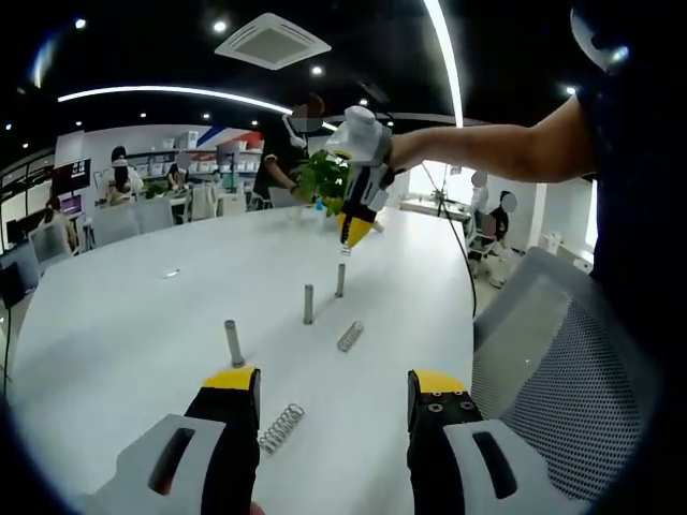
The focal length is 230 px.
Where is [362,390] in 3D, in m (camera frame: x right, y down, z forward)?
(0.024, 0.128, 0.207)

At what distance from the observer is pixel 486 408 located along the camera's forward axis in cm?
18.3

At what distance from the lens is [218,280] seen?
0.413m

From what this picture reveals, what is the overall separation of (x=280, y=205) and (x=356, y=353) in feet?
4.665

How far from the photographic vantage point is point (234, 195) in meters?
2.915

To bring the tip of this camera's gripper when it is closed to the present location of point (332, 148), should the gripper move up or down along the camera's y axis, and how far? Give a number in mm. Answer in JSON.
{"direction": "up", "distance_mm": 222}

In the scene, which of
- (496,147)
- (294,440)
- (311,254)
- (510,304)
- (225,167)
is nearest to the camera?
(294,440)

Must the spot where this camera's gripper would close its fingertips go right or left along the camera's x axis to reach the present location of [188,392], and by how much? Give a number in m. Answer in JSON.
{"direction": "left", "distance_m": 0.158}

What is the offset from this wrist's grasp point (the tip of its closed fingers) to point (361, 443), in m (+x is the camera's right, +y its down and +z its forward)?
(0.015, 0.091, 0.031)

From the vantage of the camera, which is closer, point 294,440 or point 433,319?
point 294,440

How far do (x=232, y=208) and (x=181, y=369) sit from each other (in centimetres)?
314.4

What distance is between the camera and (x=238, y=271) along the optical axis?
1.512 feet

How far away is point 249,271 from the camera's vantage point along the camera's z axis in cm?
46.5

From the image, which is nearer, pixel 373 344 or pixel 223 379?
pixel 223 379

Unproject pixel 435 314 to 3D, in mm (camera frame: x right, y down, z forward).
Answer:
(161, 83, 351)

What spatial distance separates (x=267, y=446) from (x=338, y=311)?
0.772ft

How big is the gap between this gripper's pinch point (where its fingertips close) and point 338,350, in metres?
0.156

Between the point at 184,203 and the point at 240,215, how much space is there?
6.187 feet

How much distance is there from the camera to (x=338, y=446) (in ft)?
0.471

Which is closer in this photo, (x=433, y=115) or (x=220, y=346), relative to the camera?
(x=220, y=346)

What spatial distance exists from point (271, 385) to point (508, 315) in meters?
0.341

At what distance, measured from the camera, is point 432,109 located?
3604mm

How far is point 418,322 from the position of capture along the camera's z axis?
328 mm

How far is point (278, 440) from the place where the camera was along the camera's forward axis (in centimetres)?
14.2

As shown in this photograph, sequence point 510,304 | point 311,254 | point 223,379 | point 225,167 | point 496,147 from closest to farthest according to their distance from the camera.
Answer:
point 223,379 < point 496,147 < point 510,304 < point 311,254 < point 225,167

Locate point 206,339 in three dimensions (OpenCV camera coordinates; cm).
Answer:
(-17.3, 9.7, 25.0)

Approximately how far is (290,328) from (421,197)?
15.514ft
